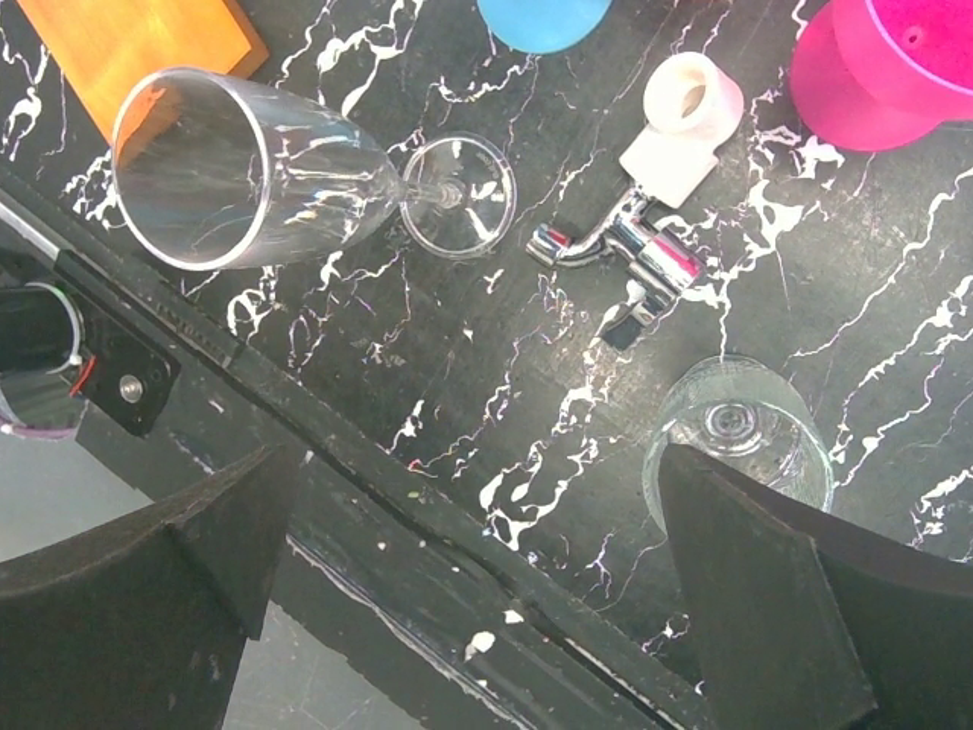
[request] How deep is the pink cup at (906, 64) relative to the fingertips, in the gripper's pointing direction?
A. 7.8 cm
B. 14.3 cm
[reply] A
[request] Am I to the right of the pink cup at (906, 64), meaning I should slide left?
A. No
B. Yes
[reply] A
